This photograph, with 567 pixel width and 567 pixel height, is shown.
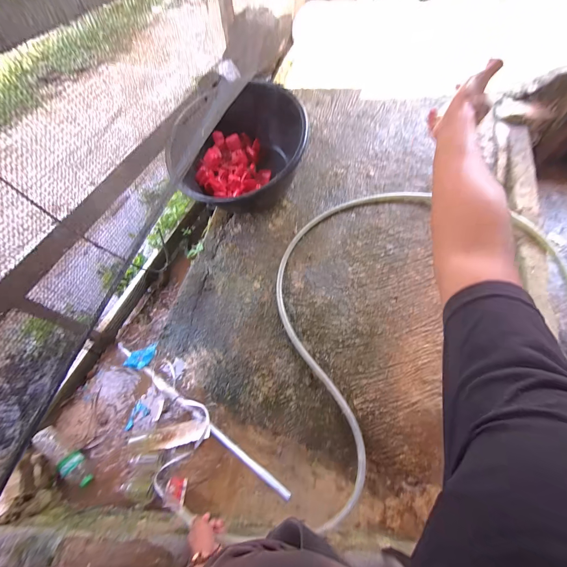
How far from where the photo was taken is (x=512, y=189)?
3.002 feet

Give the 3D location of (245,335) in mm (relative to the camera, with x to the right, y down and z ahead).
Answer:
(-140, 195, 971)

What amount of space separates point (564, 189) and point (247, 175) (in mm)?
1387

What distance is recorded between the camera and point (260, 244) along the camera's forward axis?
42.46 inches

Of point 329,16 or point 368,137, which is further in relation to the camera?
point 329,16

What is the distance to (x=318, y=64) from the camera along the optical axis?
4.665 ft

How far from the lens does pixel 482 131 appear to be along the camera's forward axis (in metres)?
1.03

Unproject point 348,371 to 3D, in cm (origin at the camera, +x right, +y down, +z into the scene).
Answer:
(21.5, 29.2, 86.4)

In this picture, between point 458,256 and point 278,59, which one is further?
point 278,59

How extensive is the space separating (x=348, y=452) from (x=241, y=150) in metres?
1.21

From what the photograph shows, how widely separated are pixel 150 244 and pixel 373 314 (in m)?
1.10

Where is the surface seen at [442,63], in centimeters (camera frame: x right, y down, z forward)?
(84.3, -116.9, 138.1)

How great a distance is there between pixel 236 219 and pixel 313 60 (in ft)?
3.43

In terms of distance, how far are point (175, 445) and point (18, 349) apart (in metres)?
0.68

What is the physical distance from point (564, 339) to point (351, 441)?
824 mm

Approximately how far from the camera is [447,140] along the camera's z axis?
0.39 meters

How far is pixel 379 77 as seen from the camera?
1.41 m

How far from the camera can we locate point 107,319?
3.428 ft

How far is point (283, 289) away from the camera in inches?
39.09

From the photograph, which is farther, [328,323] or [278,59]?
[278,59]

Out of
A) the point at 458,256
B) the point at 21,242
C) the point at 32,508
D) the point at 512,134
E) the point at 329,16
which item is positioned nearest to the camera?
the point at 458,256

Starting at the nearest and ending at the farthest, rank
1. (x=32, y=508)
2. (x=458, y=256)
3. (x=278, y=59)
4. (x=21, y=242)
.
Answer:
(x=458, y=256) → (x=21, y=242) → (x=32, y=508) → (x=278, y=59)

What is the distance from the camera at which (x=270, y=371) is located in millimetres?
915
